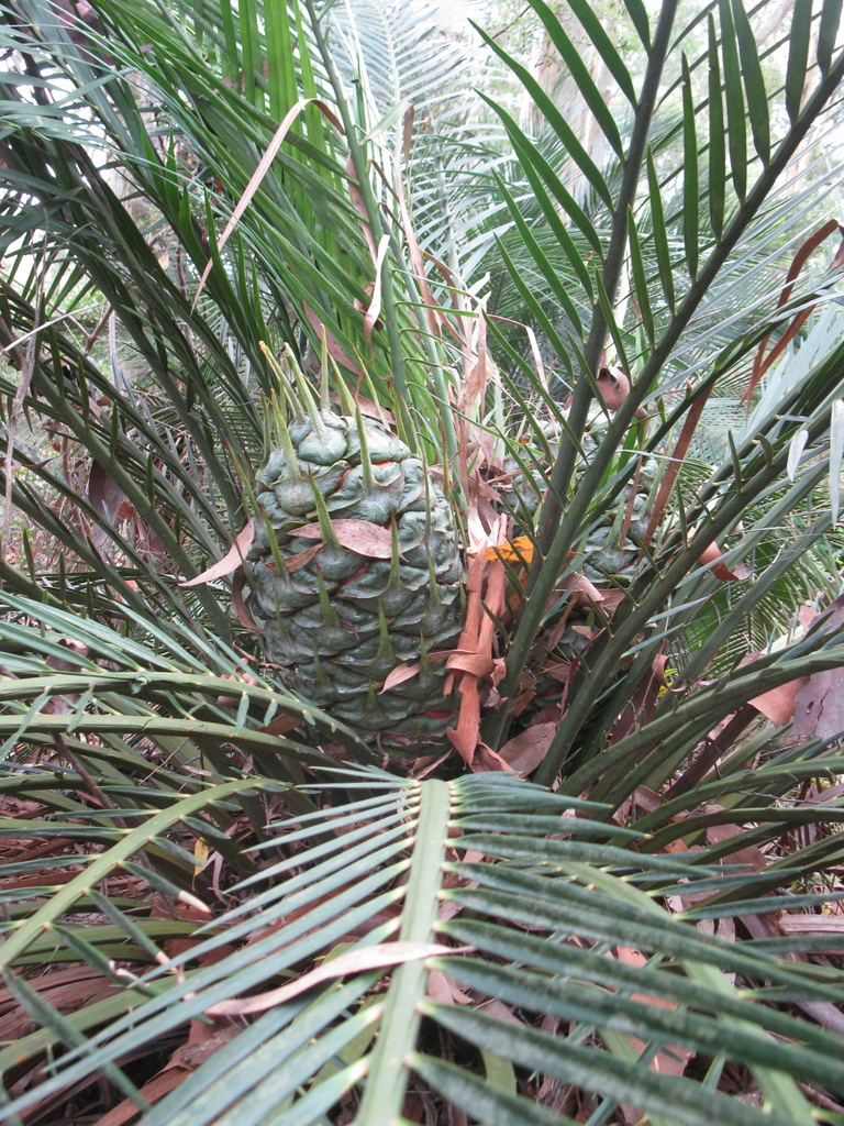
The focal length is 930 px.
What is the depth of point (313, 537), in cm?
79.2
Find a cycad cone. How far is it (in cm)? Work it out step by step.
Position in the image: (344, 583)
Opposite edges: (290, 357), (399, 752)
Size in the image = sqrt((399 - 290)^2 + (752 - 357)^2) = 410 px
True size ≈ 36.0 cm
Distance from the camera = focal length * true size / size in the image = 930 * 36.0 / 410 = 81.7 cm
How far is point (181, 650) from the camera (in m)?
0.75
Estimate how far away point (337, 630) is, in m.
0.81
